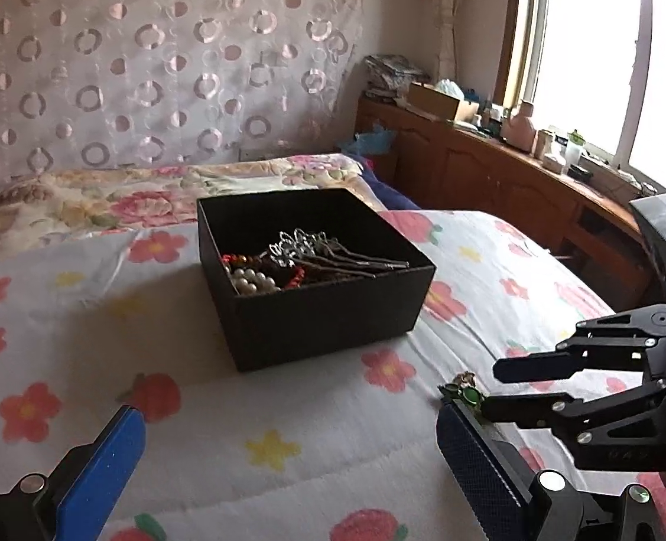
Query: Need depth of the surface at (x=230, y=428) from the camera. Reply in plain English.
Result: The distance from the camera to the surface at (x=230, y=428) is 17.0 cm.
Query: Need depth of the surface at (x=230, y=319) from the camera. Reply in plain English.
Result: The distance from the camera to the surface at (x=230, y=319) is 19.8 cm.
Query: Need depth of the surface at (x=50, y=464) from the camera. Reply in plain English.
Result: The distance from the camera to the surface at (x=50, y=464) is 12.2 cm.
